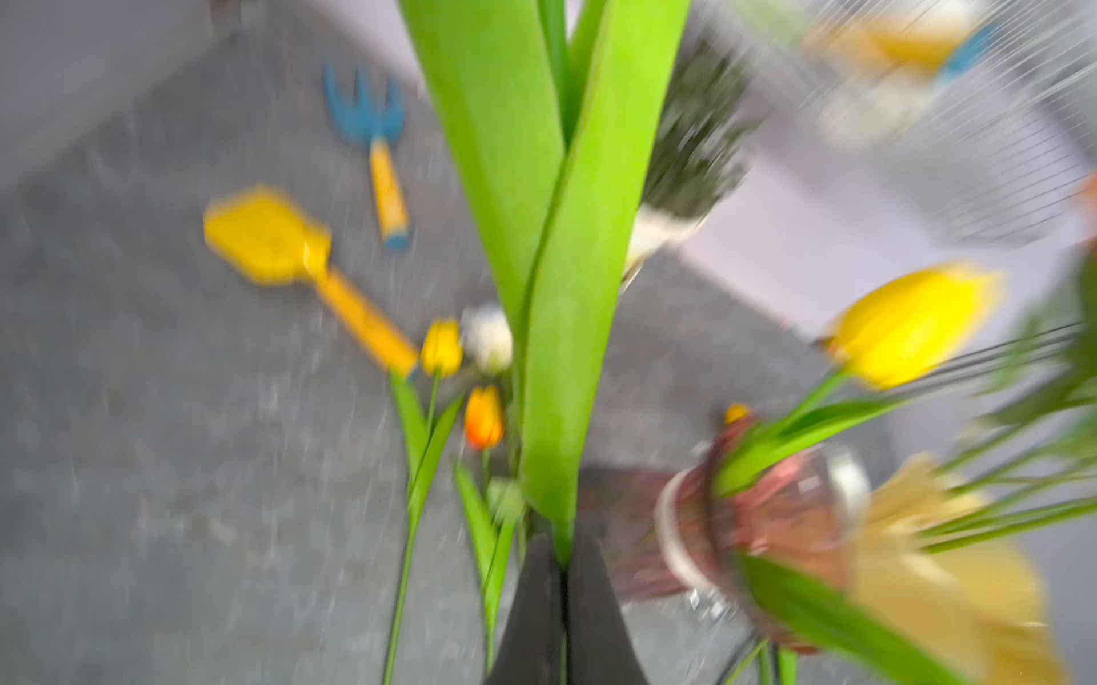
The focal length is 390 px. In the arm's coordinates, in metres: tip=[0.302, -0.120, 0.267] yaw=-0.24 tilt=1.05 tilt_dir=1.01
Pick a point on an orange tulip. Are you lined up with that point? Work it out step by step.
Orange tulip: pixel (485, 407)
Going straight down, the gripper lands at: (393, 558)
Offset right in the image ≈ 0.050 m
Offset up in the image ≈ 0.107 m
Image right, in the arm's axes = (cos(yaw), sin(yaw)) = (cos(-0.24), sin(-0.24)) = (0.971, -0.238)
Image up, in the arm's axes = (-sin(yaw), cos(yaw)) = (0.238, 0.971)
Move = offset right × image right + offset up × image up = 0.050 × (0.971, -0.238) + 0.107 × (0.238, 0.971) = (0.074, 0.092) m
New position = tip + move = (0.302, -0.120) + (0.074, 0.092) = (0.376, -0.028) m
Length of the move = √(0.074² + 0.092²) = 0.118 m
Lined up (within 0.02 m)? 0.118 ≥ 0.02, so no
